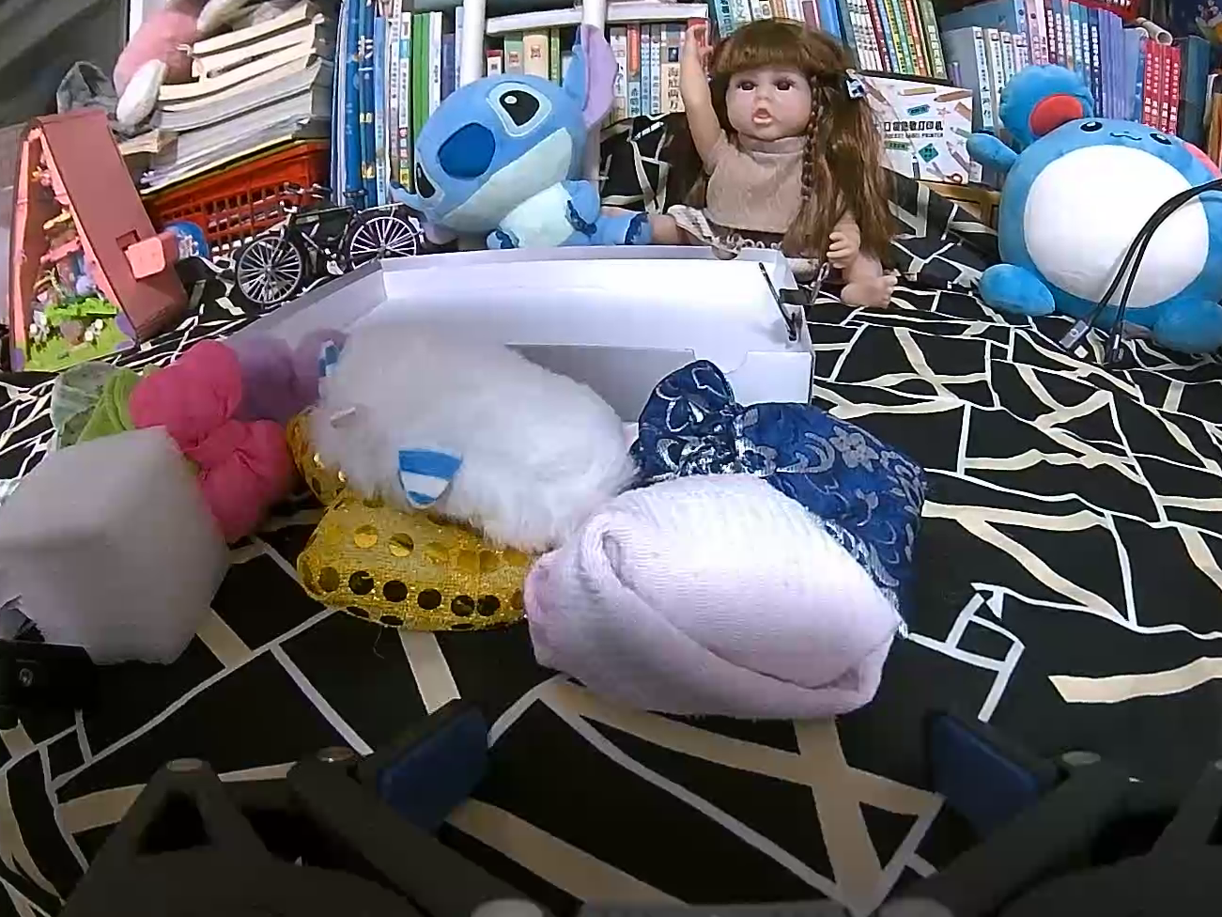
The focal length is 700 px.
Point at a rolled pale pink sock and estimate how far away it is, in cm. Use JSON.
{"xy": [714, 598], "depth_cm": 13.9}
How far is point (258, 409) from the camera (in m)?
0.200
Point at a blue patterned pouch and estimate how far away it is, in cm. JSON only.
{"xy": [817, 458], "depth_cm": 19.8}
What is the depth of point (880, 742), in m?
0.154
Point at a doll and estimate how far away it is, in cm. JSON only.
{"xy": [780, 157], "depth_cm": 47.6}
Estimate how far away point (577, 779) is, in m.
0.144
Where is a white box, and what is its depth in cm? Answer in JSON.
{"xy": [582, 317], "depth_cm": 40.5}
